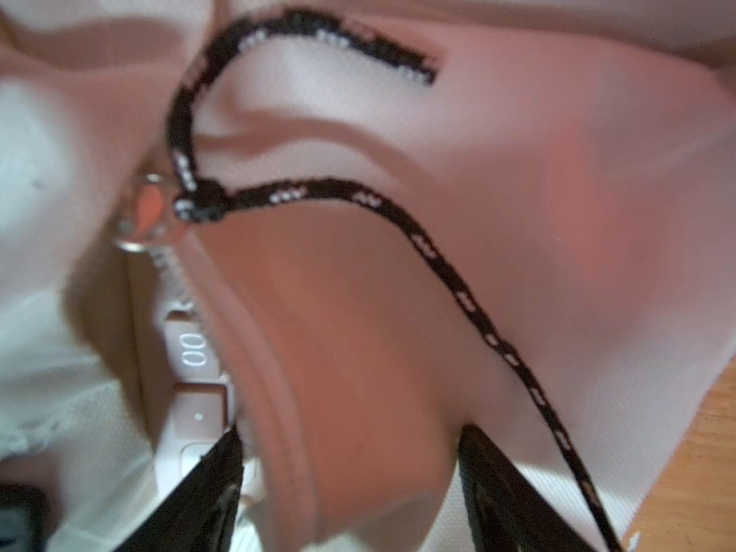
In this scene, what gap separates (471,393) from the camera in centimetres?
10.0

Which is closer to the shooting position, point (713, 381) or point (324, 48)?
point (324, 48)

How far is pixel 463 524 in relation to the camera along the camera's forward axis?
0.354 feet

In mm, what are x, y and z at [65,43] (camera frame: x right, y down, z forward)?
(-59, -43, 56)

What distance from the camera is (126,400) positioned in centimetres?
8.8

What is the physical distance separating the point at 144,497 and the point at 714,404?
8.60 inches

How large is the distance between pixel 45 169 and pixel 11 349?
0.121 ft

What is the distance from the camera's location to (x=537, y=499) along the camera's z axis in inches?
2.70

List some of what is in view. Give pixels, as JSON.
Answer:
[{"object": "zipper slider", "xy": [150, 210]}]

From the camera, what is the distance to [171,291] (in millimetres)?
87

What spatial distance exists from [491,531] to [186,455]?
0.094 meters

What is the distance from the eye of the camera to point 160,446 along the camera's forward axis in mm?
99

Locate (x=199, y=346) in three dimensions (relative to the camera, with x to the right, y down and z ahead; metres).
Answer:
(-0.052, 0.020, 0.094)

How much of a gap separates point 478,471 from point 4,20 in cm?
14.0

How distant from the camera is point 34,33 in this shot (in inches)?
2.18

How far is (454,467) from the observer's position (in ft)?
0.318

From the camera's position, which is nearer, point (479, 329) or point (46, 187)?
point (46, 187)

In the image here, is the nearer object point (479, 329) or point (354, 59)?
point (354, 59)
